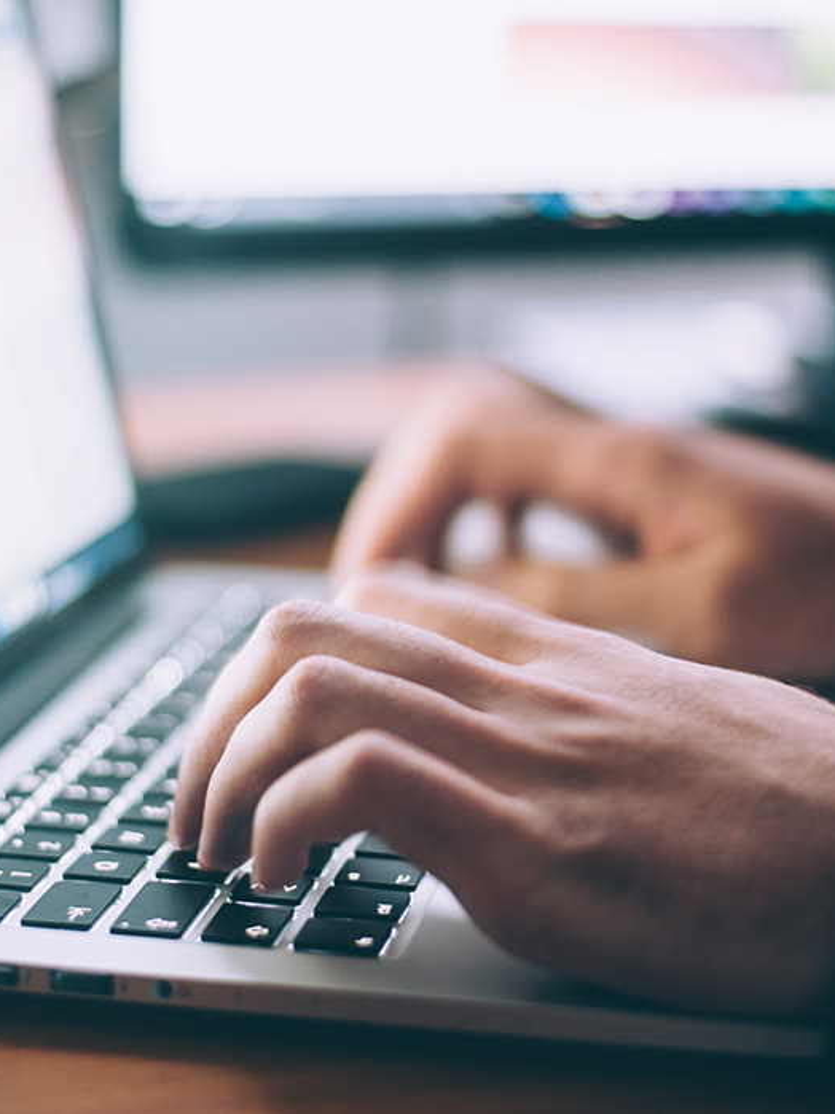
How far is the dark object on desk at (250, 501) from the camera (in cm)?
71.4
